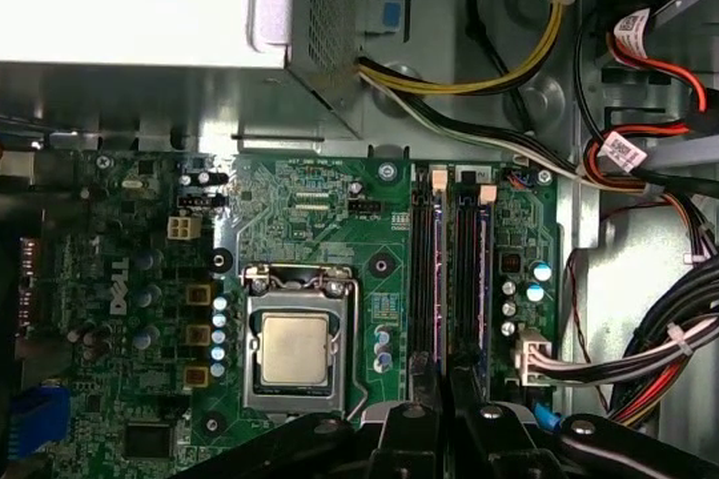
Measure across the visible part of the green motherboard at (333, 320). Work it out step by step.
True size: about 23.9 cm
Edges: (36, 315), (556, 324)
Apparent size = sqrt((556 - 36)^2 + (324 - 315)^2) = 520 px
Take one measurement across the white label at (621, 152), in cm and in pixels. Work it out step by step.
True size: about 1.3 cm
Edges: (605, 142), (639, 163)
Apparent size = sqrt((639 - 605)^2 + (163 - 142)^2) = 40 px
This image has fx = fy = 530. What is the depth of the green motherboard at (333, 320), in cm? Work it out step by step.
Depth = focal length * true size / apparent size = 530 * 23.9 / 520 = 24.4 cm
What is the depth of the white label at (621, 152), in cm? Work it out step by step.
Depth = focal length * true size / apparent size = 530 * 1.3 / 40 = 17.2 cm
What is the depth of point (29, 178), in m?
0.218
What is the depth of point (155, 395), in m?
0.239
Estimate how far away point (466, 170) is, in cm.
24.4
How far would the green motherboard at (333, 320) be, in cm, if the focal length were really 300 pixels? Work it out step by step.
Depth = focal length * true size / apparent size = 300 * 23.9 / 520 = 13.8 cm
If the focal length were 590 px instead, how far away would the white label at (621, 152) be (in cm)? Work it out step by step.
Depth = focal length * true size / apparent size = 590 * 1.3 / 40 = 19.2 cm
